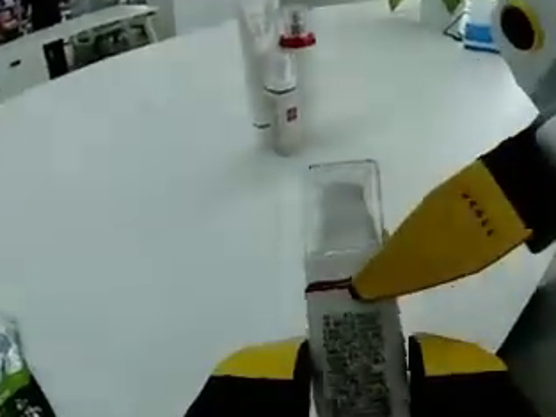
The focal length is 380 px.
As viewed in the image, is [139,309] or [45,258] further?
[45,258]

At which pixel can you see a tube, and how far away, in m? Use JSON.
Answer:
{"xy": [253, 57], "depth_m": 0.387}

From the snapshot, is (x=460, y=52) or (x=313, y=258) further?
(x=460, y=52)

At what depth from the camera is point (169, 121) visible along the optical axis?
55.3 cm

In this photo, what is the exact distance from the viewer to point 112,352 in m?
0.247

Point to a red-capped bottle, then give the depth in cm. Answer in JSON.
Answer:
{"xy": [288, 91], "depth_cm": 39.4}

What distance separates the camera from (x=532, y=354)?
203 mm

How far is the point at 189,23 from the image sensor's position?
273.2cm

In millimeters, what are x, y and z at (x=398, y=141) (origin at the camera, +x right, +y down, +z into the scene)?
(150, -84, 446)

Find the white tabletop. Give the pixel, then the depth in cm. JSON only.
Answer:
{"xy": [127, 233], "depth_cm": 35.1}

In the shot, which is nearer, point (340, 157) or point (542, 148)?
point (542, 148)

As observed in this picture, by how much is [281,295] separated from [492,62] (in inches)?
29.57

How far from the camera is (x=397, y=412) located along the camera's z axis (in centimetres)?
9.4

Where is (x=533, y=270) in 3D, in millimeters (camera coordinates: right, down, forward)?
(208, 58, 257)

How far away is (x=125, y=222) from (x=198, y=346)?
0.171 m

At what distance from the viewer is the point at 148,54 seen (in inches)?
37.00

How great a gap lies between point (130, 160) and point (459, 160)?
0.411m

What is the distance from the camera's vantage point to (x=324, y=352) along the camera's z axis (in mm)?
103

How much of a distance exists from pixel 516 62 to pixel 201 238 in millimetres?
284

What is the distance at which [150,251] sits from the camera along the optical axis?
0.331 m
